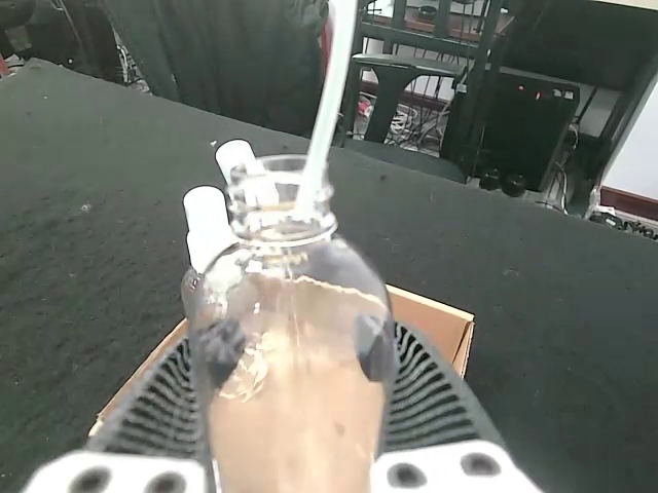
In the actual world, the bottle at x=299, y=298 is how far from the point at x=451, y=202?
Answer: That's roughly 45.0 centimetres.
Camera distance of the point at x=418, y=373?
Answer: 10.0 centimetres, roughly.
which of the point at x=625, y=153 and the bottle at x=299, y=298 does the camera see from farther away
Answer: The point at x=625, y=153 lies farther out.
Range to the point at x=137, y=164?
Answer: Its depth is about 54.5 centimetres.
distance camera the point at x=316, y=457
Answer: The depth is 9.9 centimetres.
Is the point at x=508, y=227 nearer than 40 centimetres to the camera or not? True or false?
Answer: False.
